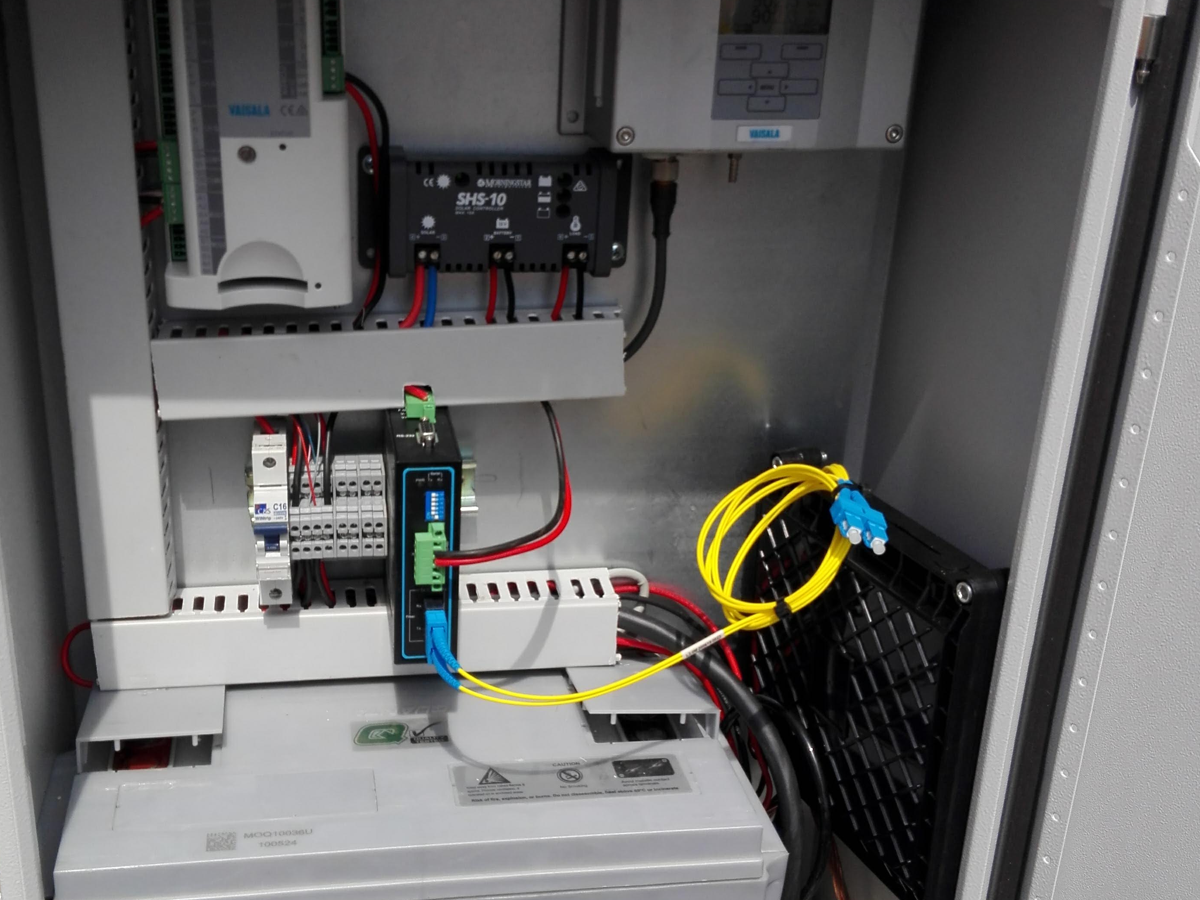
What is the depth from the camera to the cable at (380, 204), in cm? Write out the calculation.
Edges: (351, 74), (361, 328)
True size across the view ~ 13.4 cm
Size in the image = sqrt((361 - 351)**2 + (328 - 74)**2) = 254 px
Focal length ~ 1400 px
Distance from the camera = focal length * true size / size in the image = 1400 * 13.4 / 254 = 73.9 cm
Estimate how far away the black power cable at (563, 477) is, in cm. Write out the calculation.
Edges: (551, 404), (439, 567)
True size across the view ~ 10.9 cm
Size in the image = sqrt((551 - 439)**2 + (567 - 404)**2) = 198 px
Distance from the camera = focal length * true size / size in the image = 1400 * 10.9 / 198 = 77.1 cm
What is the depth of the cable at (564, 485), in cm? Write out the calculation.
Edges: (551, 402), (439, 567)
True size across the view ~ 10.9 cm
Size in the image = sqrt((551 - 439)**2 + (567 - 402)**2) = 199 px
Distance from the camera = focal length * true size / size in the image = 1400 * 10.9 / 199 = 76.7 cm
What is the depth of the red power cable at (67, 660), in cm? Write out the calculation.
Edges: (83, 619), (88, 690)
True size across the view ~ 4.1 cm
Size in the image = sqrt((88 - 83)**2 + (690 - 619)**2) = 71 px
Distance from the camera = focal length * true size / size in the image = 1400 * 4.1 / 71 = 80.8 cm
